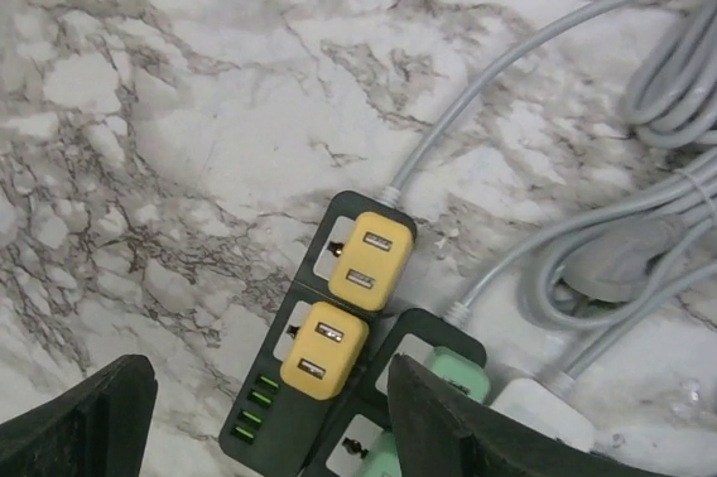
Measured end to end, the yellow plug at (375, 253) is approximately 4 cm.
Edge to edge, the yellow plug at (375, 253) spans 3 cm.
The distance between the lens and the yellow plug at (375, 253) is 24 cm.
